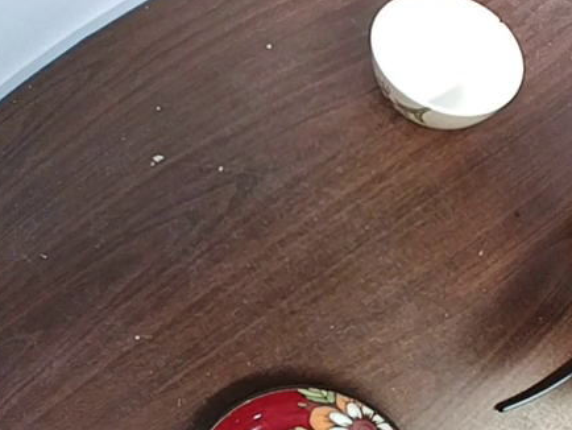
**Question:** Checking: how far is point (150, 372) from my camera right now? Use a full sentence.
**Answer:** Point (150, 372) lies at roughly 30.5 centimetres from the camera.

**Question:** So how far away from us is point (306, 107) in this picture? Use a full sentence.
**Answer:** In this image, the depth of point (306, 107) is roughly 35.8 centimetres.

**Question:** Less than 60 centimetres from the camera: is that where point (12, 99) is? Write 1 for yes and 0 for no.
**Answer:** 1

**Question:** how about point (347, 245), is it farther than 20 centimetres from the camera
Write 1 for yes and 0 for no.
**Answer:** 1

**Question:** What is the depth value of point (368, 191)? Use a full sentence.
**Answer:** The distance from the camera to point (368, 191) is 33.3 centimetres.

**Question:** Range to point (289, 267)? Use a full sentence.
**Answer:** The distance from the camera to point (289, 267) comes out to 32.0 centimetres.

**Question:** What's the camera's distance to point (380, 252)? Use a full sentence.
**Answer:** Point (380, 252) has a depth from the camera of 31.9 centimetres.

**Question:** Could you work out the distance between point (289, 267) and point (347, 245)? Use a full sentence.
**Answer:** The distance separating point (289, 267) and point (347, 245) is roughly 4.5 centimetres.

